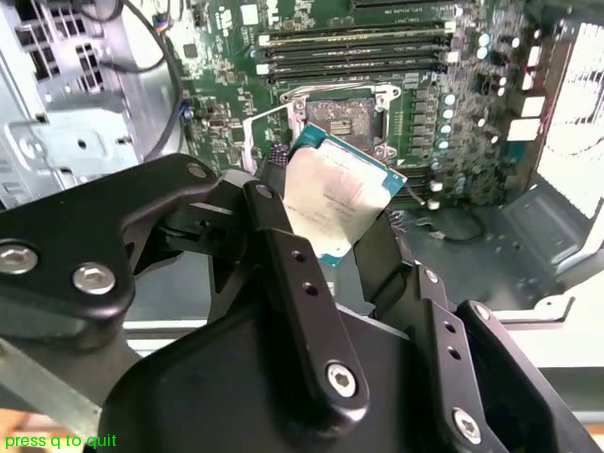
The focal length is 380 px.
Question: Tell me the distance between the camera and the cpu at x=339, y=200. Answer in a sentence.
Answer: The depth of the cpu at x=339, y=200 is 14.6 centimetres.

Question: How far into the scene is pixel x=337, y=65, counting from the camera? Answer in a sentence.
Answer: Pixel x=337, y=65 appears at a camera distance of 30.6 centimetres.

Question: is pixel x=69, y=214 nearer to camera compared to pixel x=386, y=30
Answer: yes

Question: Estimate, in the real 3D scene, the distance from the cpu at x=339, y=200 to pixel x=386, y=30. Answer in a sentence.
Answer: The distance from the cpu at x=339, y=200 to pixel x=386, y=30 is 20.9 centimetres.

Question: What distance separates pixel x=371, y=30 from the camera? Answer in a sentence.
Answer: From where the picture was taken, pixel x=371, y=30 is about 29.1 centimetres away.

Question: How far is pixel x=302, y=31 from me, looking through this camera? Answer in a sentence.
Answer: The image puts pixel x=302, y=31 at a depth of 29.4 centimetres.

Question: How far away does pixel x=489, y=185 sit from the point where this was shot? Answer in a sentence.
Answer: The estimated depth of pixel x=489, y=185 from the camera is 36.4 centimetres.

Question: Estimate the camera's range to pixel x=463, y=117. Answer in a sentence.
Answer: The camera sees pixel x=463, y=117 at a depth of 32.7 centimetres.

